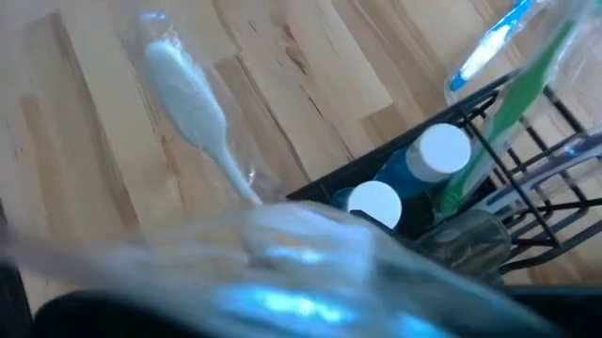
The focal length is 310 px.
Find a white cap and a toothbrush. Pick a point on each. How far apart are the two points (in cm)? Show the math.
White cap: at (437, 156), depth ~ 12.8 cm
Toothbrush: at (525, 88), depth ~ 13.3 cm
Difference across the image ~ 5.1 cm
Depth difference = 13.3 - 12.8 = 0.5 cm
Distance = sqrt(difference across the image**2 + depth difference**2) = sqrt(5.1**2 + 0.5**2) = 5.1 cm
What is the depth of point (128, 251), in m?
0.23
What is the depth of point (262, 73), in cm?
25.2
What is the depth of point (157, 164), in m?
0.24
